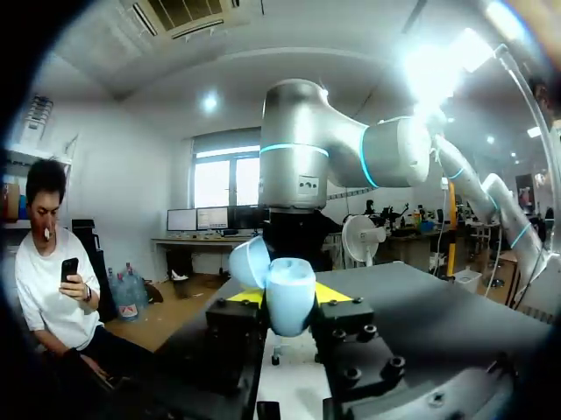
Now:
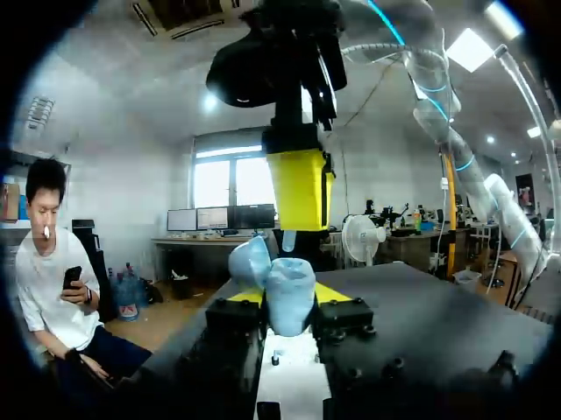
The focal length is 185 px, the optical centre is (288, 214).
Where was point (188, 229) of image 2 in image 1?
[189, 229]
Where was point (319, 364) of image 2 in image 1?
[319, 364]
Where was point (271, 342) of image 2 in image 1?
[271, 342]
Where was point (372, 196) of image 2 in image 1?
[373, 196]
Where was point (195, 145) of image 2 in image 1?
[194, 145]
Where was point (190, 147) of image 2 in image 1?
[190, 147]
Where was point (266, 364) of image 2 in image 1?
[266, 364]
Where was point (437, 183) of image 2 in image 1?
[437, 183]
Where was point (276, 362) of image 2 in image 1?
[276, 362]
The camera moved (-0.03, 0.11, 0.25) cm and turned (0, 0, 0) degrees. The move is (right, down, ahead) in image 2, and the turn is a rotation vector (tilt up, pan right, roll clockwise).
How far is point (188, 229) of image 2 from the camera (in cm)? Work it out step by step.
In image 1: (189, 229)
Lens distortion: too large to triangulate
Estimated depth ≈ 249.5 cm
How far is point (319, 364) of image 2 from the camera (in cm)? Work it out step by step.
In image 1: (319, 364)
Lens distortion: too large to triangulate
Estimated depth ≈ 18.8 cm
